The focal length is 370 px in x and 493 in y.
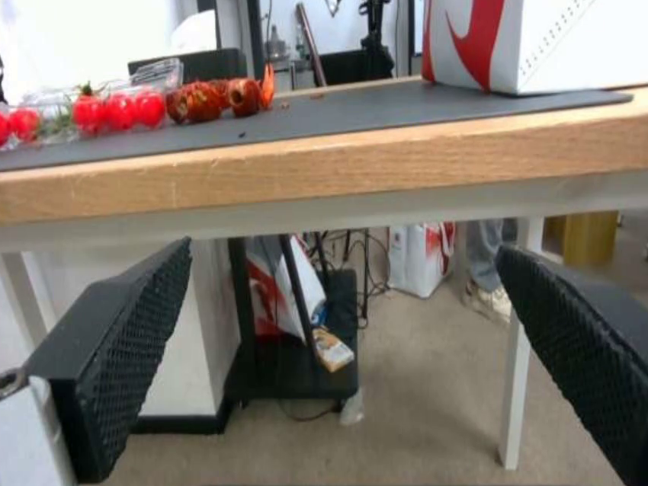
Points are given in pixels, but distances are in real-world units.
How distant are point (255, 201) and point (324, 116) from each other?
0.113 m

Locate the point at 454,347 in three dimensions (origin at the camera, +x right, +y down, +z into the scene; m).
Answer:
(0.481, 0.290, 1.389)

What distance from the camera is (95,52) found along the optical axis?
862 mm

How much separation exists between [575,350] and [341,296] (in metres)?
1.442

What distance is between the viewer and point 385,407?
1187 mm

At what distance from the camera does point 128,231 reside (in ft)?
0.779

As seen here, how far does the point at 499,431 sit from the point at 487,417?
0.048 meters

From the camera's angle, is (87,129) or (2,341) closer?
(87,129)

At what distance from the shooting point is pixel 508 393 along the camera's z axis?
0.950 m

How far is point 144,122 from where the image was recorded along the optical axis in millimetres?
367

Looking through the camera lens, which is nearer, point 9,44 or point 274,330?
point 9,44

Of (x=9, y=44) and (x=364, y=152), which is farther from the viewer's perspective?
(x=9, y=44)

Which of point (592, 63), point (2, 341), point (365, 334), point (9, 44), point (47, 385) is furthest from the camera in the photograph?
point (365, 334)

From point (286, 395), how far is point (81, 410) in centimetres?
114.1

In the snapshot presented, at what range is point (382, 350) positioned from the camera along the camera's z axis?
1404mm

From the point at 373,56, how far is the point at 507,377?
149.7 cm

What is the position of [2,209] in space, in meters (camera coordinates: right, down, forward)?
(-0.211, -0.017, 0.235)

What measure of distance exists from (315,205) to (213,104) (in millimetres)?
207

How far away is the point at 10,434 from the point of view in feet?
0.197

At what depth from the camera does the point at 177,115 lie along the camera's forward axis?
0.368 m

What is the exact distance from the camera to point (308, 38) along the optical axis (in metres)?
2.568

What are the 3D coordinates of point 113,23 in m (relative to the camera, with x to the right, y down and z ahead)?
(-0.492, -0.386, 0.841)

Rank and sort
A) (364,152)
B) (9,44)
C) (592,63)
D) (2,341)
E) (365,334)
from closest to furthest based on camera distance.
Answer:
(364,152) < (592,63) < (9,44) < (2,341) < (365,334)
